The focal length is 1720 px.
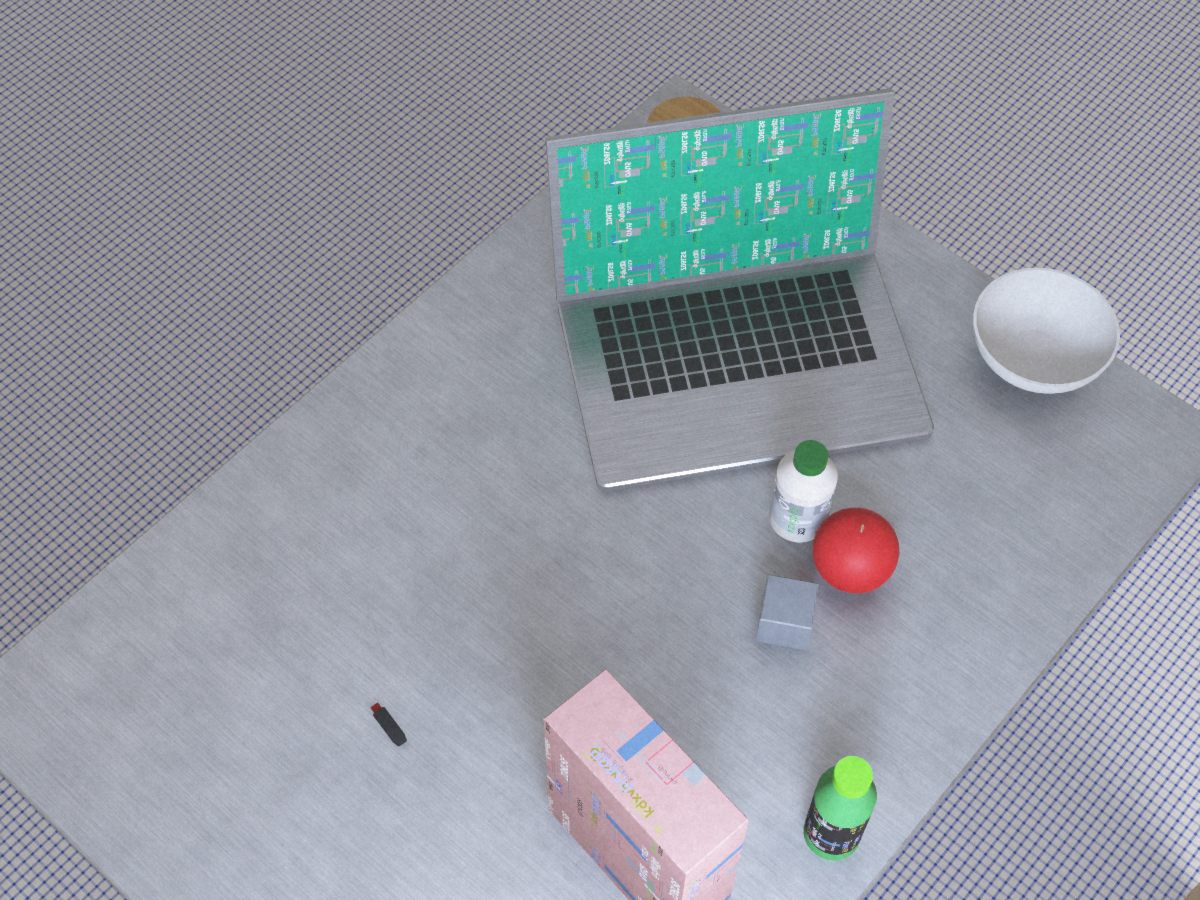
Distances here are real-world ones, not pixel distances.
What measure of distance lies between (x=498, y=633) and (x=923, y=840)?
1092 millimetres

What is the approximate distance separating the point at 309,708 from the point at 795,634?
432mm

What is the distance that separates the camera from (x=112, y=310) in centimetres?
287.7

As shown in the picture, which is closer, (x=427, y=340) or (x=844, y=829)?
(x=844, y=829)

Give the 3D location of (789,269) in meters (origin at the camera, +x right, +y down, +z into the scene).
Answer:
(0.193, -0.183, 1.748)

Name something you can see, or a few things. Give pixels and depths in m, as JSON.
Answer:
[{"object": "bowl", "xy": [1045, 330], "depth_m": 1.720}]

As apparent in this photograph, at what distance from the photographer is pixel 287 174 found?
3032 mm

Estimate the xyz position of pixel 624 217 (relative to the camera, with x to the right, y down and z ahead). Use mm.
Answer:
(24, -224, 1658)

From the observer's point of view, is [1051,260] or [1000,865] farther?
[1051,260]

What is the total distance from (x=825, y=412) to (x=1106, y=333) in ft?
0.950

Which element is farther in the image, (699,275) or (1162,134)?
(1162,134)

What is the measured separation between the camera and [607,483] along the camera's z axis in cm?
161.6

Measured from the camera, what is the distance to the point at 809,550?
159.4 cm

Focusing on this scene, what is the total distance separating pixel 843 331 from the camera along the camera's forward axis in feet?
5.602

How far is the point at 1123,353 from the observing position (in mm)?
2845

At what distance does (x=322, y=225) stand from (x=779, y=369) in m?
1.480

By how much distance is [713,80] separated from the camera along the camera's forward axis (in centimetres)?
315.4

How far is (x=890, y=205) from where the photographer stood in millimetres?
3005
